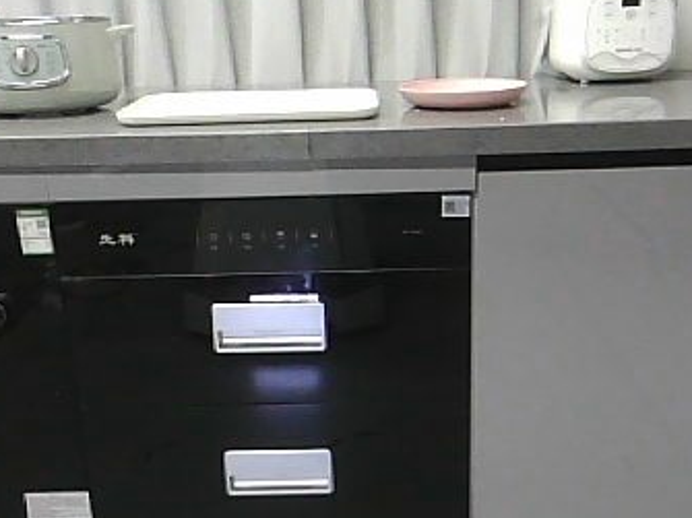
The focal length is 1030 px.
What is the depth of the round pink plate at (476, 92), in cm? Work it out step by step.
Real size ≈ 17.1 cm
Edges: (403, 92), (519, 92)
Size in the image = 519 - 403 = 116 px
Distance from the camera = focal length · real size / size in the image = 1030 · 17.1 / 116 = 151.8 cm
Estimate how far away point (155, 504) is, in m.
1.608
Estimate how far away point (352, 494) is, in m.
1.597
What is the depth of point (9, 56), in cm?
149.7
